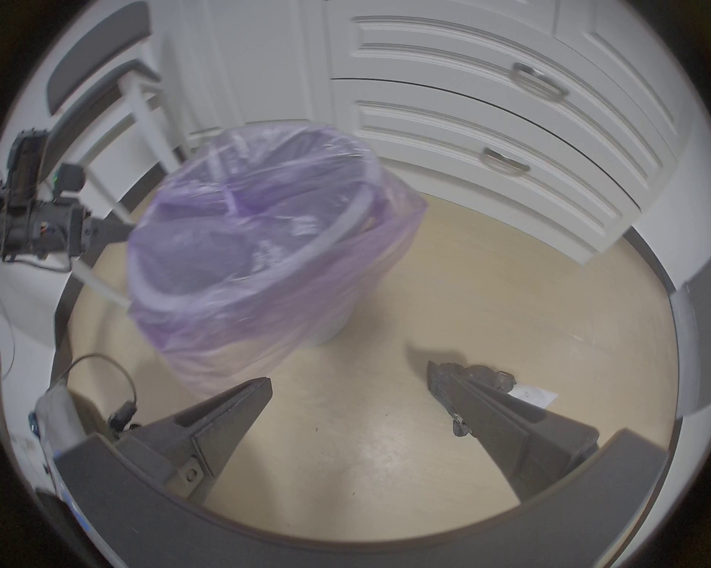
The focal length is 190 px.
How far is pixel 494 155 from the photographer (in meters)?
0.30

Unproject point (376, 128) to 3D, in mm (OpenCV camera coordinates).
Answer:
(46, -360, 366)

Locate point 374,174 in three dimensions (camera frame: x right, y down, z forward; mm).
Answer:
(13, -74, 118)

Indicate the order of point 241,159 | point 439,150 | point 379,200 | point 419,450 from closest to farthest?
point 379,200 → point 241,159 → point 419,450 → point 439,150

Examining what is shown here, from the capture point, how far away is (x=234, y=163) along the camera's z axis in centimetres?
16.7

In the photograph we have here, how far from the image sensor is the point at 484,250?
15.18 inches

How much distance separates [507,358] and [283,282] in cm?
38.2

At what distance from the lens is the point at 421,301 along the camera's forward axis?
33.4 cm

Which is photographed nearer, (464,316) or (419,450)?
(419,450)

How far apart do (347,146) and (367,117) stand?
12.82 inches

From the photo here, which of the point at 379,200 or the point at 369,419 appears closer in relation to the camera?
the point at 379,200

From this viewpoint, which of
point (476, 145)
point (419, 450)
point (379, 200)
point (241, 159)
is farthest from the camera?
point (476, 145)

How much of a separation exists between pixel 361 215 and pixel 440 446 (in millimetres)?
329

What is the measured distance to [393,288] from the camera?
0.35 metres

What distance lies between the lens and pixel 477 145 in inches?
11.91

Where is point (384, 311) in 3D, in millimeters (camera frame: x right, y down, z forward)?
(49, 46, 327)

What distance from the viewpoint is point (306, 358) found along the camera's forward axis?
11.48 inches

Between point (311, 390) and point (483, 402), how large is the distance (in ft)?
0.86

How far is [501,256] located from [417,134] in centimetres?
33.4

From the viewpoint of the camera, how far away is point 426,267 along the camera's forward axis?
0.37m

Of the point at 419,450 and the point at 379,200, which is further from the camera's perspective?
the point at 419,450

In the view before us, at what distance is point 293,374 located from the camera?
278 millimetres

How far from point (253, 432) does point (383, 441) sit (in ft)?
0.66
